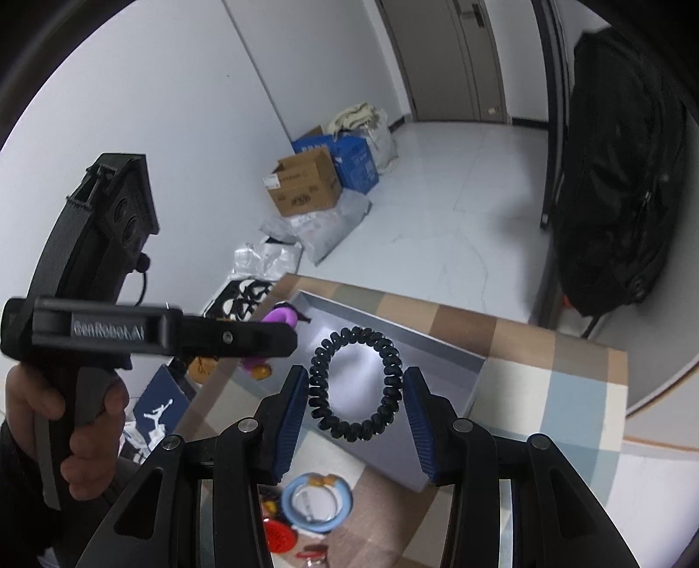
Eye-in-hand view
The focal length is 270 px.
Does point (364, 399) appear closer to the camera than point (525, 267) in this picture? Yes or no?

yes

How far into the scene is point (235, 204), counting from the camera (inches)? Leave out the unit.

39.0

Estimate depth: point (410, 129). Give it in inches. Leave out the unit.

73.6

